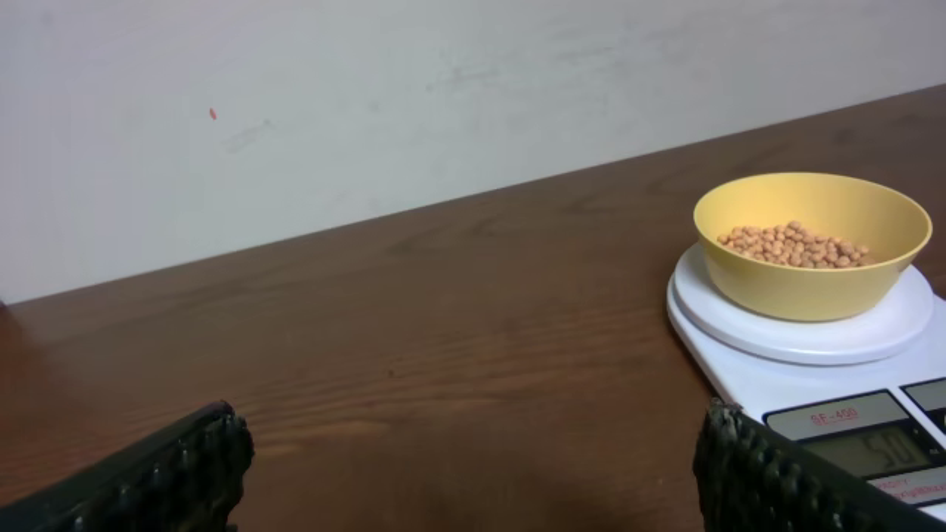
the bowl located at (852, 209) depth from viewpoint (meters) ... 0.303
distance, fingertips to the display located at (878, 451) (meters) ... 0.241
the scale located at (838, 382) forward offset from the gripper tips along the gripper's axis (meters) ... 0.134
required lateral move for the scale located at (838, 382) ... right
the bowl located at (852, 209) L-R distance from jaws (meters) ... 0.240 to the right
